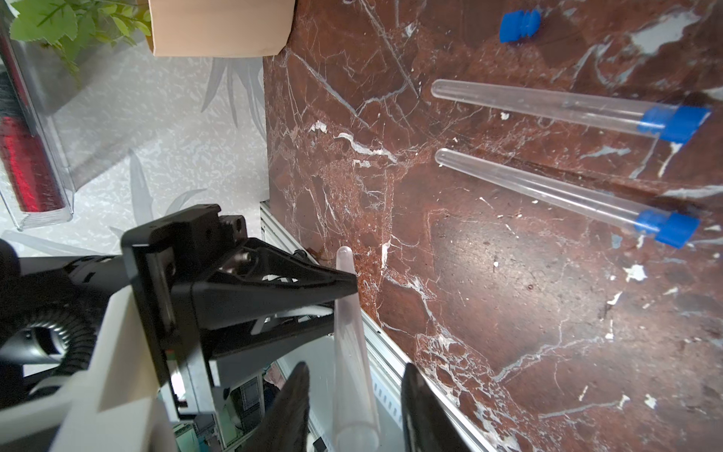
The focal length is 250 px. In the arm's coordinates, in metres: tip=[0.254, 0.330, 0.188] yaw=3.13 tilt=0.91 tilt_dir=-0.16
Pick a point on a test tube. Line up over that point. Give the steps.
Test tube: pixel (623, 209)
Going straight down, the gripper lands at: (355, 372)
Gap right in the image ≈ 0.040 m
Gap up in the image ≈ 0.039 m
Image right, in the arm's axes = (cos(yaw), sin(yaw)) = (cos(3.13), sin(3.13)) = (-1.000, 0.012)
Image up, in the arm's axes = (-sin(yaw), cos(yaw)) = (-0.012, -1.000)
Move = gap right × image right + gap up × image up = 0.040 × (-1.000, 0.012) + 0.039 × (-0.012, -1.000) = (-0.040, -0.039) m
Target = tip + move = (0.254, 0.330) + (-0.040, -0.039) = (0.214, 0.291) m
Distance to move = √((-0.040)² + (-0.039)²) = 0.056 m
Already lined up (within 0.02 m)? 0.056 ≥ 0.02, so no
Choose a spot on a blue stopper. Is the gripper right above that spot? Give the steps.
Blue stopper: pixel (520, 22)
Going straight down, the gripper lands at: (355, 372)
Gap right in the image ≈ -0.036 m (measured in the arm's xy plane; from this camera angle, the point appears right of the landing spot)
Gap up in the image ≈ 0.143 m
Image right, in the arm's axes = (cos(yaw), sin(yaw)) = (cos(3.13), sin(3.13)) = (-1.000, 0.012)
Image up, in the arm's axes = (-sin(yaw), cos(yaw)) = (-0.012, -1.000)
Move = gap right × image right + gap up × image up = -0.036 × (-1.000, 0.012) + 0.143 × (-0.012, -1.000) = (0.034, -0.143) m
Target = tip + move = (0.254, 0.330) + (0.034, -0.143) = (0.288, 0.187) m
Distance to move = √(0.034² + (-0.143)²) = 0.147 m
Lined up (within 0.02 m)? 0.147 ≥ 0.02, so no
